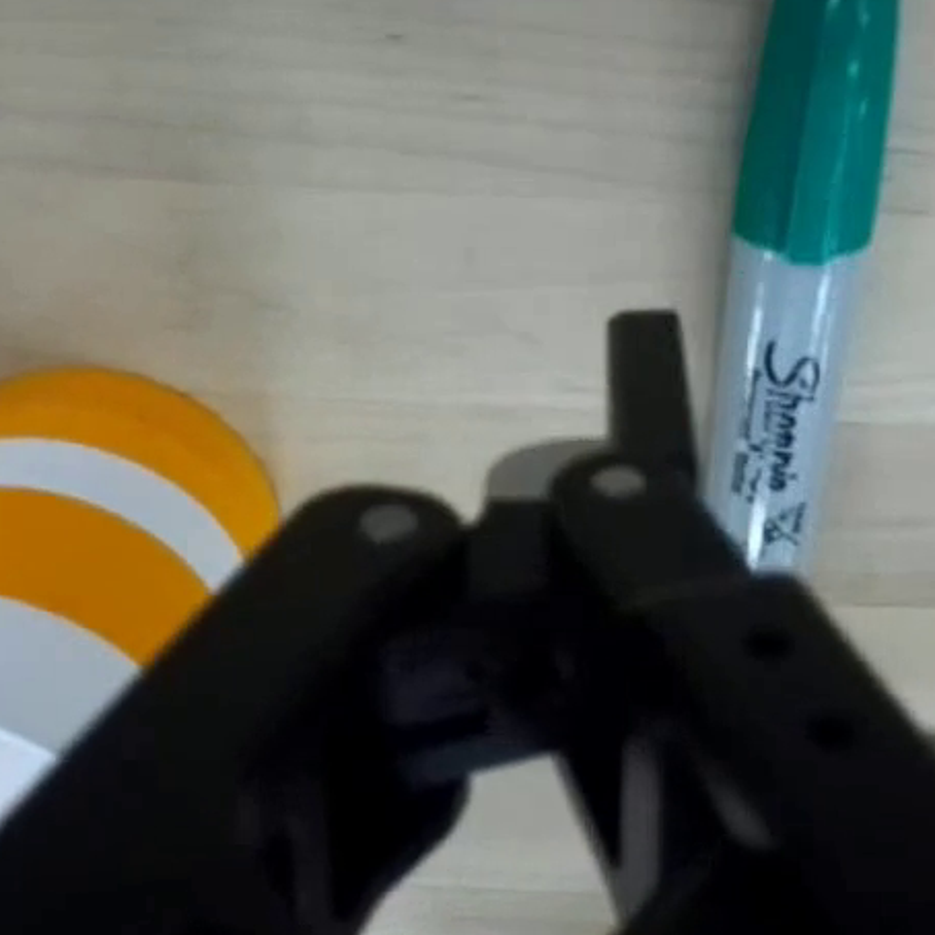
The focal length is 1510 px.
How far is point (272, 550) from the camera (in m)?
0.11
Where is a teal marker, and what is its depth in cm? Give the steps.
Position in the image: (812, 132)
Edge pixels: (734, 233), (864, 253)
Size in the image = √((864 − 734)² + (253 − 233)²) = 132 px
Physical size ≈ 2.1 cm
Distance from the camera = focal length × physical size ÷ size in the image = 1510 × 2.1 ÷ 132 = 24.0 cm
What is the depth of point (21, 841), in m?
0.09
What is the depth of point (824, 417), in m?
0.26
